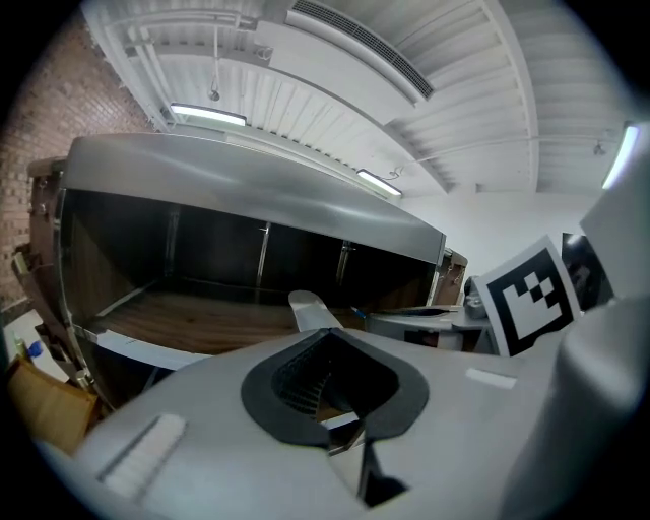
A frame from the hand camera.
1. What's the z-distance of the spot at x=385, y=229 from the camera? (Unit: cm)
I'd estimate 23.1 centimeters.
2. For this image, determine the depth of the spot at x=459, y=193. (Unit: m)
Somewhere near 2.597 meters.
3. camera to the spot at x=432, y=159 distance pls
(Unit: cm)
About 220.9 centimeters from the camera.
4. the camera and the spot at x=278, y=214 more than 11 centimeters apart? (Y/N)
Y.
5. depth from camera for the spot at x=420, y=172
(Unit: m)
Roughly 2.565 meters from the viewpoint.
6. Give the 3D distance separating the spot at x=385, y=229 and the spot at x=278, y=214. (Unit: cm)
Looks like 16.2 centimeters.
